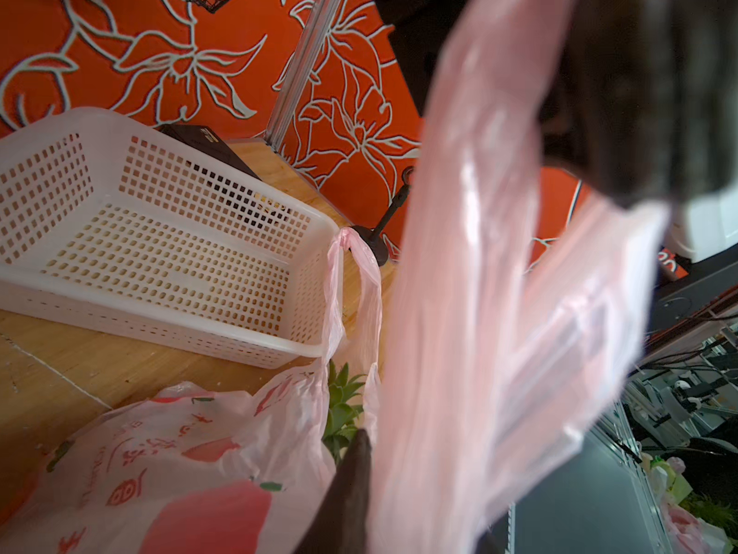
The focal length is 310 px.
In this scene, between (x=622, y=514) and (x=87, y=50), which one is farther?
(x=622, y=514)

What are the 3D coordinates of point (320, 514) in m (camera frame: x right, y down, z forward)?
(-0.010, 0.045, 0.066)

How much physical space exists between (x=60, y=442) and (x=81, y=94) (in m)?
0.447

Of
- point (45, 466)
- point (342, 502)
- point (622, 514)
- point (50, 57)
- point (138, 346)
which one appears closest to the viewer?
point (342, 502)

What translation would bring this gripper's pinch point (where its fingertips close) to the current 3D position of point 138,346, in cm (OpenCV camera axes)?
(-26.1, 2.3, 27.3)

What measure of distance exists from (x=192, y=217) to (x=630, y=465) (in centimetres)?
109.7

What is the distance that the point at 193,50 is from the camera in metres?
0.552

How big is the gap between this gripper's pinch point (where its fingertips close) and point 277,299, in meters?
0.435

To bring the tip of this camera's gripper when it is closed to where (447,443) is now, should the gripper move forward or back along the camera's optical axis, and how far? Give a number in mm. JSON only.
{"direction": "back", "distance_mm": 25}

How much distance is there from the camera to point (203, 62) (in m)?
0.582

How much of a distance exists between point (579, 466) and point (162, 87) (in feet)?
3.449

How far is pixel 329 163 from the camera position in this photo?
0.825m

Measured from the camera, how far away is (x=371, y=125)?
735 mm

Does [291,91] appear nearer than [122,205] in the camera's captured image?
No

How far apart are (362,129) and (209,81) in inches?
12.54

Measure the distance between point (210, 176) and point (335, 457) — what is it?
397 mm

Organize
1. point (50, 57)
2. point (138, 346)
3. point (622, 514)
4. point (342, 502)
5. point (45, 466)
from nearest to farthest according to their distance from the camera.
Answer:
point (342, 502) < point (45, 466) < point (138, 346) < point (50, 57) < point (622, 514)

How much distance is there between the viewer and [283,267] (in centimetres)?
55.6

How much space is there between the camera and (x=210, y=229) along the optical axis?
0.506 m

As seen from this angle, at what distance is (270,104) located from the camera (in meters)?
0.792

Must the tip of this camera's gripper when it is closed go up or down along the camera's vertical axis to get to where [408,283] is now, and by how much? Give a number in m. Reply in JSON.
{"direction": "up", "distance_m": 0.046}

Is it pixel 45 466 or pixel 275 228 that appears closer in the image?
pixel 45 466

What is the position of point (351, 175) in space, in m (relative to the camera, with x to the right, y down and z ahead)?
(-0.041, -0.248, 0.811)

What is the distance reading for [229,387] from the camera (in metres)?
0.388

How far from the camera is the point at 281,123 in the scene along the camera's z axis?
2.713 ft

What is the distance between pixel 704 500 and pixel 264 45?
177.0 centimetres

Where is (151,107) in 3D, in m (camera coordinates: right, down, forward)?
(-0.375, -0.276, 0.569)
